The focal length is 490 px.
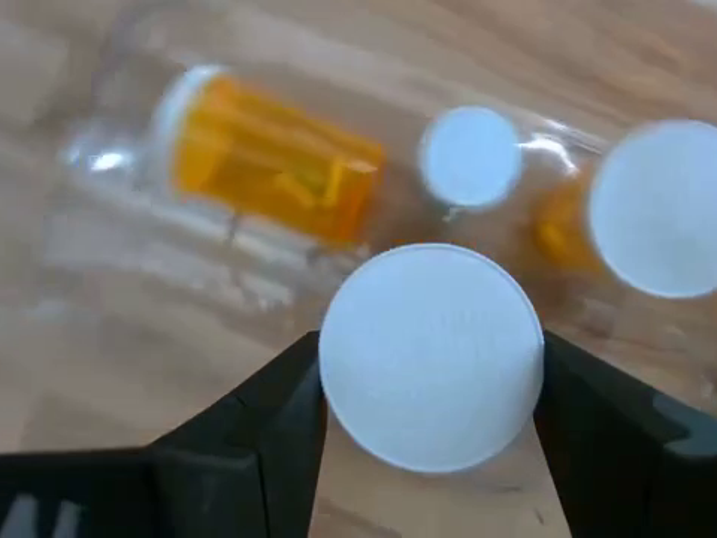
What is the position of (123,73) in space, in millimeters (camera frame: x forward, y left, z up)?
(210, 100, 83)

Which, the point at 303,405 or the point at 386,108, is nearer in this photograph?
the point at 303,405

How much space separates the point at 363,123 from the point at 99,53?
0.119m

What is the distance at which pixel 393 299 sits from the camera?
0.309 feet

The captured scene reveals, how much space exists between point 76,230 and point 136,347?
0.187ft

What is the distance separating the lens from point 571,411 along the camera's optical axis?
0.080 m

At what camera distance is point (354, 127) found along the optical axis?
0.196m

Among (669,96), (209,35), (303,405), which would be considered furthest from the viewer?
(209,35)

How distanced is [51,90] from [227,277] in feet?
0.371

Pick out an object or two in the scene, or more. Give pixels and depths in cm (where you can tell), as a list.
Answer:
- white cap (432,356): 9.2 cm
- amber bottle (266,150)

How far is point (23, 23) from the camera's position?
21.7cm

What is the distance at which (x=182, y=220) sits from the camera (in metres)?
0.208

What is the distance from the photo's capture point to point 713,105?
0.572 feet

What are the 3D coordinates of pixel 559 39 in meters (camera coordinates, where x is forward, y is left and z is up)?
(0.182, -0.078, 0.089)

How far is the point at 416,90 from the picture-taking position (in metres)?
0.192

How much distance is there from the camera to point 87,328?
0.217 metres

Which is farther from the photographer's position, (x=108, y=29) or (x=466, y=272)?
(x=108, y=29)

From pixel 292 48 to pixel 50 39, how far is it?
0.108 metres
